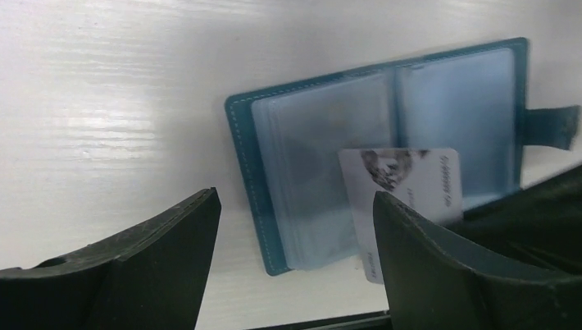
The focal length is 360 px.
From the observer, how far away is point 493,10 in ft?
0.573

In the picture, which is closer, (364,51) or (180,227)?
(180,227)

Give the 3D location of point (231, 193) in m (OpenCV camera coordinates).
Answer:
(-0.030, 0.014, 0.184)

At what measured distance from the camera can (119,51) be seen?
151 mm

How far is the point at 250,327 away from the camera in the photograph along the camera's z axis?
219mm

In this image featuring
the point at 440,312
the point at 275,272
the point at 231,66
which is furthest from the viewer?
the point at 275,272

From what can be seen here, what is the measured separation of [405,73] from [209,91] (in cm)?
9.7

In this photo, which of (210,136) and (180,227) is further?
(210,136)

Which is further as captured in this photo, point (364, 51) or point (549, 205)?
point (364, 51)

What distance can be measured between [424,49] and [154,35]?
5.02 inches

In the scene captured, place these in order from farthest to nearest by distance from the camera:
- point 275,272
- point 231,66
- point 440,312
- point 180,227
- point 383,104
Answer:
point 275,272, point 383,104, point 231,66, point 180,227, point 440,312

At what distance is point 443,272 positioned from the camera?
0.070 meters

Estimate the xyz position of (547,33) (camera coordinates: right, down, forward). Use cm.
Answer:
(14.1, -7.2, 18.5)

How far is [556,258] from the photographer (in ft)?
0.409

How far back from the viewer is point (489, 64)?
0.171 m

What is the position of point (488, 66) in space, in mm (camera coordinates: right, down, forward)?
(99, -49, 171)

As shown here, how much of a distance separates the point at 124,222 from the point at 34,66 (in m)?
0.078

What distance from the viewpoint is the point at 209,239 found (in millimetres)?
138

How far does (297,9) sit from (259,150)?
68 mm

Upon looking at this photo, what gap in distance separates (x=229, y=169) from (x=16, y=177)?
0.303 feet

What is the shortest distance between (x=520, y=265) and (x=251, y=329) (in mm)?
184

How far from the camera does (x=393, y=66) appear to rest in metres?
0.175

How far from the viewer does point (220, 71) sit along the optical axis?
0.161m
